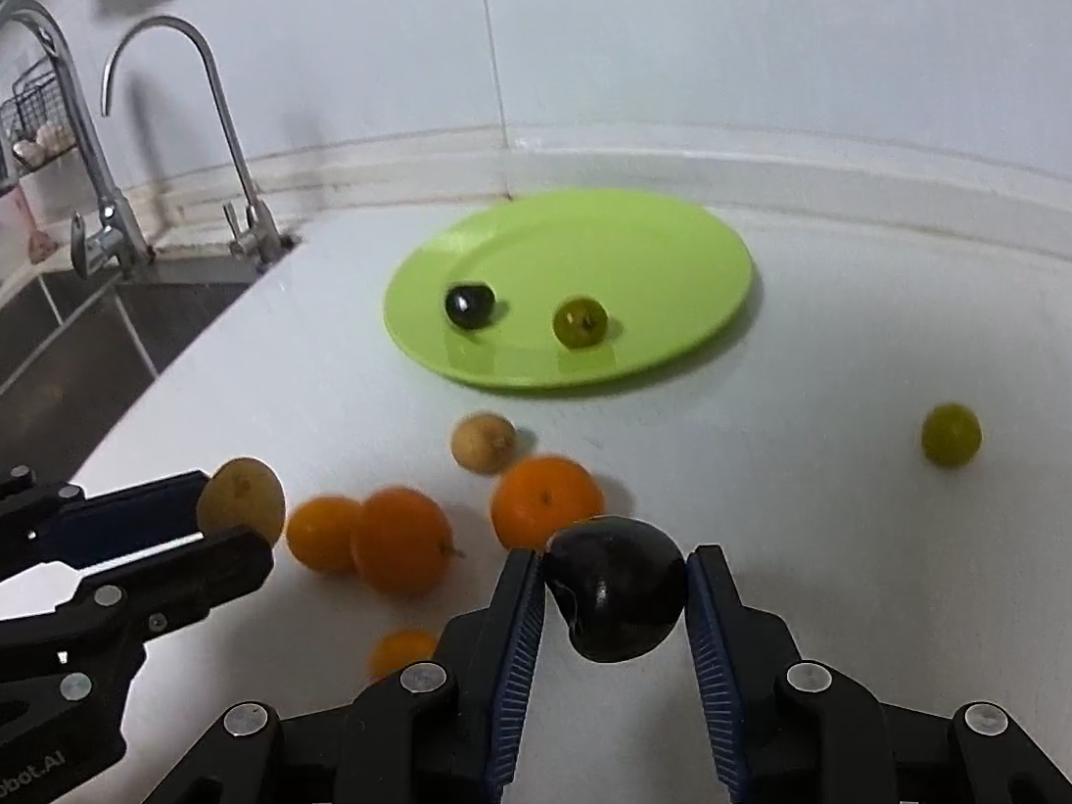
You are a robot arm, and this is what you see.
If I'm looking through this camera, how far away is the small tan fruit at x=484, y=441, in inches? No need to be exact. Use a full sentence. The small tan fruit at x=484, y=441 appears at a camera distance of 10 in.
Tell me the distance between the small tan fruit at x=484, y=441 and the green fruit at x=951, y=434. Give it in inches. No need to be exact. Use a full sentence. Measured in 3D, the distance from the small tan fruit at x=484, y=441 to the green fruit at x=951, y=434 is 8 in.
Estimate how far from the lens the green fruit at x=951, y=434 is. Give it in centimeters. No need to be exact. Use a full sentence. In this image, the depth of the green fruit at x=951, y=434 is roughly 23 cm.
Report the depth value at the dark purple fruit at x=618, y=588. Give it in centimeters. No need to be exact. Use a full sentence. The camera sees the dark purple fruit at x=618, y=588 at a depth of 11 cm.
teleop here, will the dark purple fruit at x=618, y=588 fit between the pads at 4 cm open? yes
